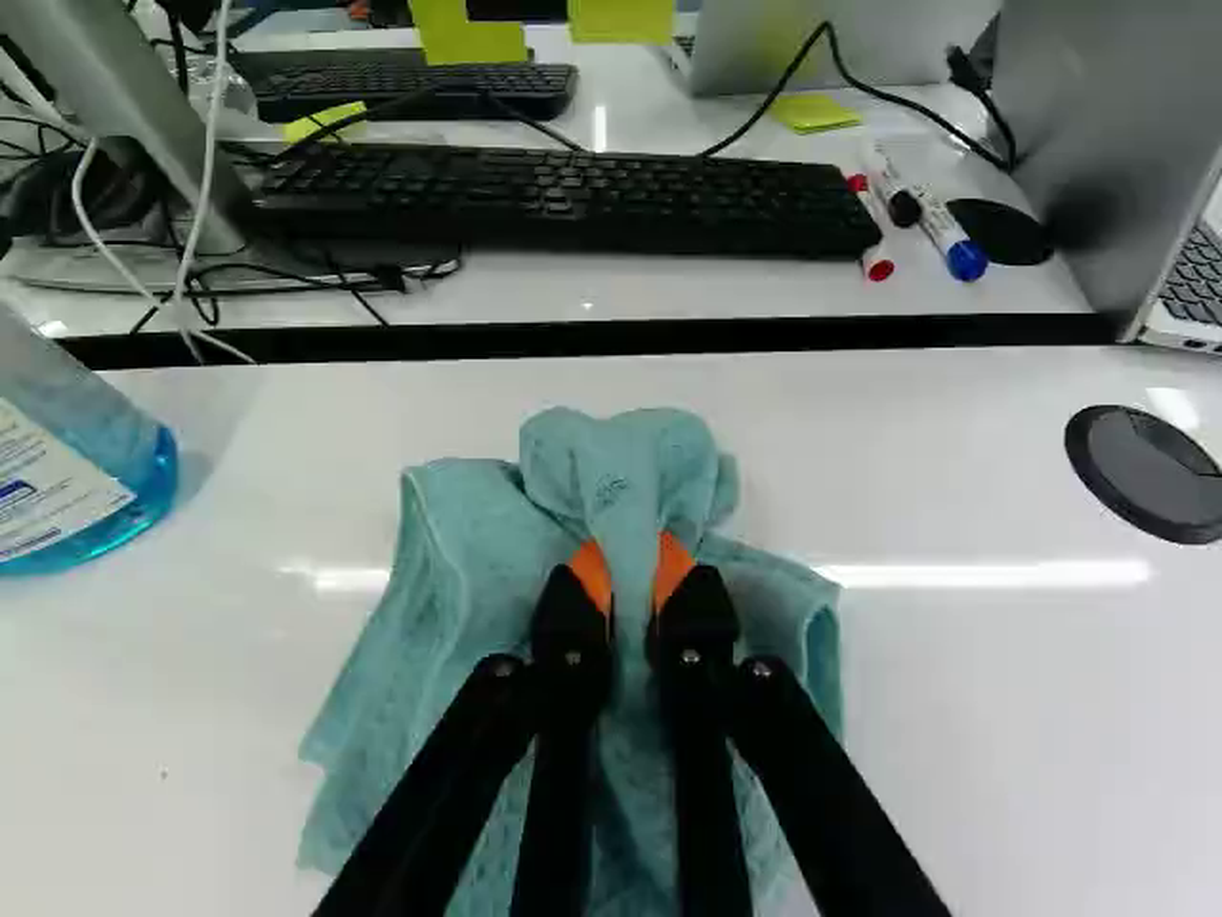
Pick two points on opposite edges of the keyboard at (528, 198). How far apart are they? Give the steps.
True size ~ 41.9 cm
Edges: (263, 187), (867, 214)
Size in pixels = sqrt((867 - 263)**2 + (214 - 187)**2) = 605 px
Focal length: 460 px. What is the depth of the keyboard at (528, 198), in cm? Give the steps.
Depth = focal length * true size / size in pixels = 460 * 41.9 / 605 = 31.9 cm
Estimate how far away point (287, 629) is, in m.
0.194
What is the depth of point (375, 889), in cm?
7.8
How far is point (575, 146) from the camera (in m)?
0.403
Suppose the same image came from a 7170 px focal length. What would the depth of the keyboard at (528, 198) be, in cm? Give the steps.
Depth = focal length * true size / size in pixels = 7170 * 41.9 / 605 = 496.6 cm
